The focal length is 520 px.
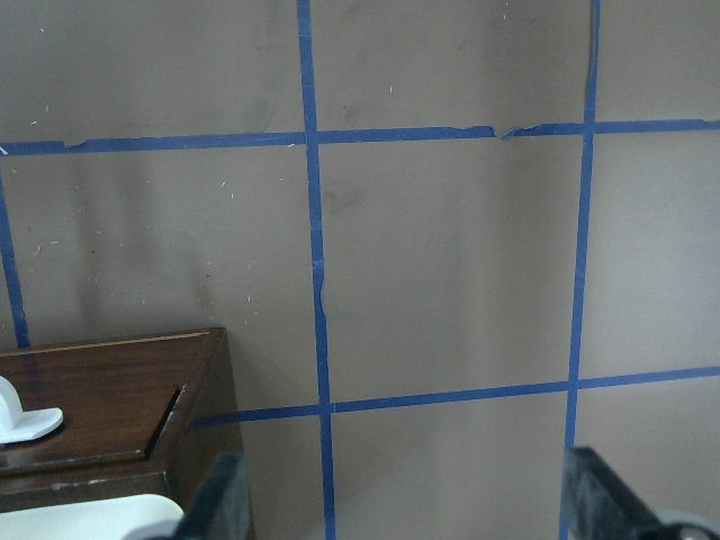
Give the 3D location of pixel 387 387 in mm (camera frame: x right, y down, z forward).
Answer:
(24, 106, 479)

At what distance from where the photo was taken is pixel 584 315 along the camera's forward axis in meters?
0.489

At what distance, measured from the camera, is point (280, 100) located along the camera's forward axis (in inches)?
16.22

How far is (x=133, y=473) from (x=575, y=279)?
1.289 ft

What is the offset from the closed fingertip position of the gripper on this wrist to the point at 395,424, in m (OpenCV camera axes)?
(0.019, 0.085, 0.328)

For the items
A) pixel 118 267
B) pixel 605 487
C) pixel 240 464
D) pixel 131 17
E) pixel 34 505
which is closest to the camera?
pixel 605 487

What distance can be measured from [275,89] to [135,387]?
0.797 ft

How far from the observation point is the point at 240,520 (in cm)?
13.7

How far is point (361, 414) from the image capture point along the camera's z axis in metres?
0.482

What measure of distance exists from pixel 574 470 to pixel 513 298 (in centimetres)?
35.0

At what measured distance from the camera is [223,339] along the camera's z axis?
0.439 metres

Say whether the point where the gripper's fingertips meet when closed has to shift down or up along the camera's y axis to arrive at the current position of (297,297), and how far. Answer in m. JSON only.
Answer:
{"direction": "up", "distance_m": 0.036}

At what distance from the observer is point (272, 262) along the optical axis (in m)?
0.440

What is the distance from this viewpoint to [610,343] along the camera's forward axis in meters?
0.499

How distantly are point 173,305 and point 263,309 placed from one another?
0.074 meters

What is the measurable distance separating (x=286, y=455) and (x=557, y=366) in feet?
0.879

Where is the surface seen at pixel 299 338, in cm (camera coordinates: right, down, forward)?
(-5.4, 5.8, 45.8)

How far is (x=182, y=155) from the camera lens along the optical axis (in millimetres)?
412

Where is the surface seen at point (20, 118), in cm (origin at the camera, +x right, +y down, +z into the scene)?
(-25.7, -11.5, 39.1)

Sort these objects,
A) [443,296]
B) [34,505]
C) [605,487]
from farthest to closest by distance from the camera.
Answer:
[443,296]
[34,505]
[605,487]

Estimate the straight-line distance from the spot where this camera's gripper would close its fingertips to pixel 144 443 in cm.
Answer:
17.0

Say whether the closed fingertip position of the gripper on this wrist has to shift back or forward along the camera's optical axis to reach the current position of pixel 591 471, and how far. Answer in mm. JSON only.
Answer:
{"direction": "back", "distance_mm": 32}

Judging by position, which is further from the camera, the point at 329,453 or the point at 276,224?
the point at 329,453

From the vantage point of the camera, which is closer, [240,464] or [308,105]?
[240,464]

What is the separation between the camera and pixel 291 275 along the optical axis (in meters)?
0.444

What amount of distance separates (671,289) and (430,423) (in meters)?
0.261
